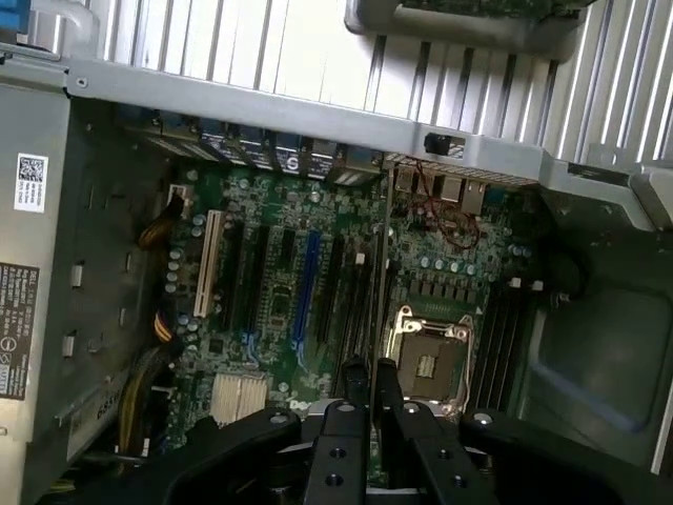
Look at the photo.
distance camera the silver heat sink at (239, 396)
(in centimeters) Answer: 34.7 centimeters
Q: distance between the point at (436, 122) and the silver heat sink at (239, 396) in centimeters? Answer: 29.2 centimeters
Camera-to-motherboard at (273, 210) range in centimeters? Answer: 34.4 centimeters
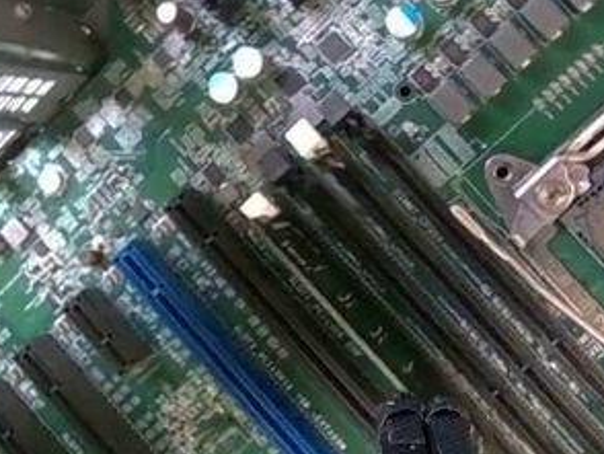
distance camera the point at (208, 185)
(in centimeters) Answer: 22.3 centimeters
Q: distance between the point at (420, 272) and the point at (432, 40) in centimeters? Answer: 6.0 centimeters
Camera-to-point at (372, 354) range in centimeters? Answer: 21.4 centimeters
